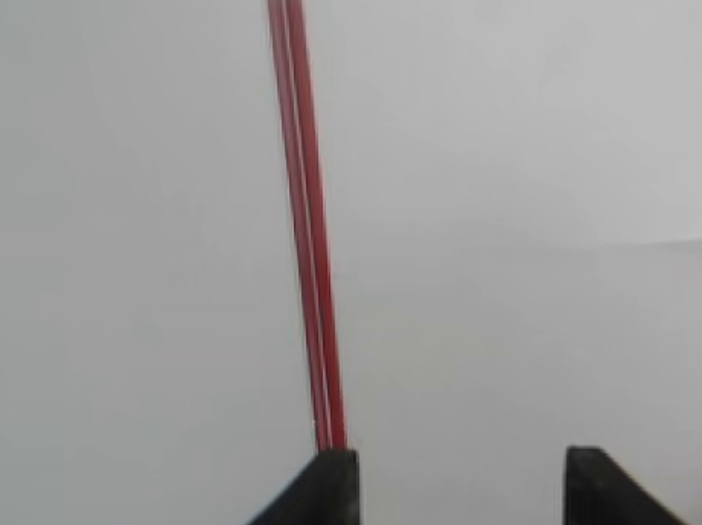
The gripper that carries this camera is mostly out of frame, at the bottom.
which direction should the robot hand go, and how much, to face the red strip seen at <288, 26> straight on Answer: left by 5.2 centimetres, then up by 7.3 centimetres
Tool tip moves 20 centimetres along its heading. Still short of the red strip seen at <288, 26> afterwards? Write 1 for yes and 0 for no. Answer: 0
